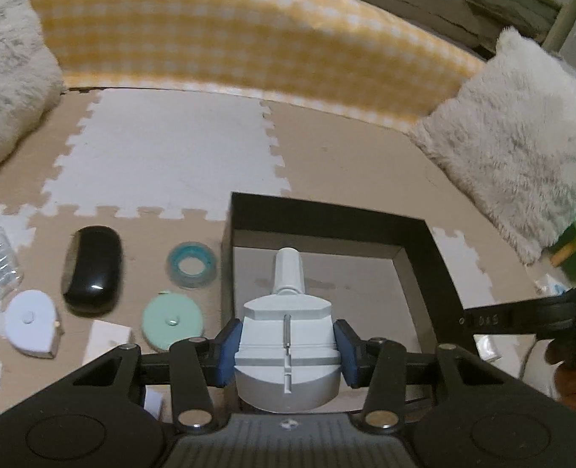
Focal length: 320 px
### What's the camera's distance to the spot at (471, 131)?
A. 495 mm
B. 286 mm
A

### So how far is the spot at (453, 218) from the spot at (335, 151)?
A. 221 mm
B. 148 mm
A

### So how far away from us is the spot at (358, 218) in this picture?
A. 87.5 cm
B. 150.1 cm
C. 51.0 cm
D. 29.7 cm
D

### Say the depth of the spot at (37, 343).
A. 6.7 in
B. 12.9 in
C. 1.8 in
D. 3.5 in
A

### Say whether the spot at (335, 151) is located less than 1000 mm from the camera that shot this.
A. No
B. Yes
B

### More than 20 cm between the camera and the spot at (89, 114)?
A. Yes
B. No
A

